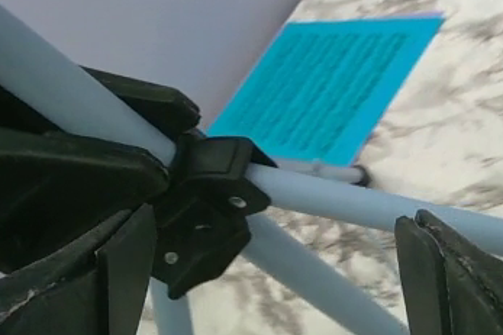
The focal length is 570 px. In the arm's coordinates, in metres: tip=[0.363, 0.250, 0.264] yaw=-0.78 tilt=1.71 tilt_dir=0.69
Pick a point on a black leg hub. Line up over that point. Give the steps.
Black leg hub: pixel (202, 205)
Spot straight below the gripper: below the picture
Offset right in the picture ≈ -0.035 m
Offset up in the picture ≈ 0.030 m
Picture right, in the arm's axes = (cos(yaw), sin(yaw)) = (cos(-0.78), sin(-0.78)) = (0.711, -0.703)
Picture up, in the arm's axes = (-sin(yaw), cos(yaw)) = (0.703, 0.711)
Move = offset right * picture right + offset up * picture up = -0.035 * (0.711, -0.703) + 0.030 * (0.703, 0.711) = (-0.004, 0.046) m
Target = tip + move = (0.363, 0.250) + (-0.004, 0.046) = (0.359, 0.296) m
Distance to move = sqrt((-0.004)^2 + 0.046^2) = 0.046 m
Lined up already (within 0.02 m)? 0.046 >= 0.02, so no
